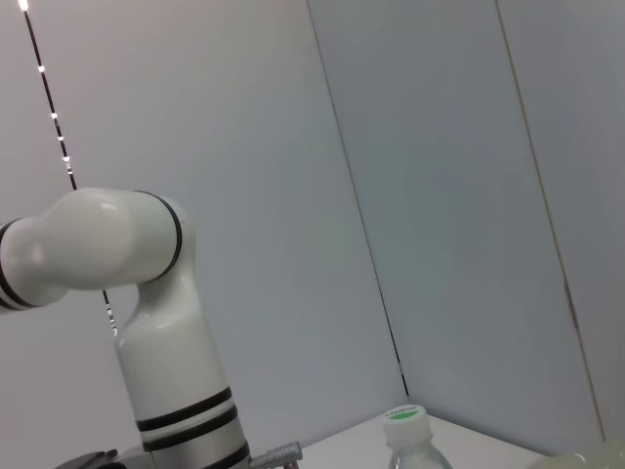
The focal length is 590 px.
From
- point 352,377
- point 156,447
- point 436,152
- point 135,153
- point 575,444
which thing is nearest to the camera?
point 156,447

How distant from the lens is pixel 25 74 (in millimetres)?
772

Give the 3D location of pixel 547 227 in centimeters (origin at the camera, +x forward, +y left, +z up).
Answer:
(58.9, -22.6, 0.8)

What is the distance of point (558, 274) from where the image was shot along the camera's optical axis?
23.31 inches

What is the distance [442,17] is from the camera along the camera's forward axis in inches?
25.69

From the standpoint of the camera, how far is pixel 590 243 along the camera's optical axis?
0.547 meters

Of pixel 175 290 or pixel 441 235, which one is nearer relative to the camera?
pixel 175 290

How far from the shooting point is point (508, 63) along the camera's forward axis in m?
0.582

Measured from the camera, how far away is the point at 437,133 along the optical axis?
71.0cm

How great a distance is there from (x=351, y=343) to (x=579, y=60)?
0.548m

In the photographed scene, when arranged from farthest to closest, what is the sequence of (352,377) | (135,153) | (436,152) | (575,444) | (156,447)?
1. (352,377)
2. (135,153)
3. (436,152)
4. (575,444)
5. (156,447)

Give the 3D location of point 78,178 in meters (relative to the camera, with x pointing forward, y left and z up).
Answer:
(0.790, 0.319, 0.076)

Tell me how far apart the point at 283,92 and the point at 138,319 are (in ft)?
1.955

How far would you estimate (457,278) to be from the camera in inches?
29.43

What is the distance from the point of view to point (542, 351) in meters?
0.641

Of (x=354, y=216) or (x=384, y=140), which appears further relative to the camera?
(x=354, y=216)

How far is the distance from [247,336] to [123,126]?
342 millimetres

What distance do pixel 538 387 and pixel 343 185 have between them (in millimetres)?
417

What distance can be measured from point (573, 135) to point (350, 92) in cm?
40.2

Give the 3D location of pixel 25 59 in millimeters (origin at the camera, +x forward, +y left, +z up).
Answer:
(772, 380, 229)

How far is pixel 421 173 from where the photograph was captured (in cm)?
76.0

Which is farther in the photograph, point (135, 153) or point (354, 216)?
point (354, 216)

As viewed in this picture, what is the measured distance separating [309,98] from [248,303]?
0.327m
